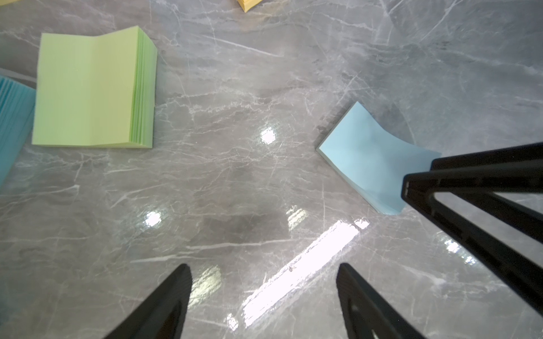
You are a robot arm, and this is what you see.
Say whether the blue page at pixel <368, 156> is left of the gripper.
[A] No
[B] Yes
-> A
how far away is the blue page at pixel <368, 156> from the camera in this shot
[A] 715mm
[B] 338mm
[C] 160mm
-> C
How far up or down in the gripper frame must the TCP shift to be aligned with the blue page at pixel <368, 156>?
[A] down: 23mm
[B] up: 23mm
-> B
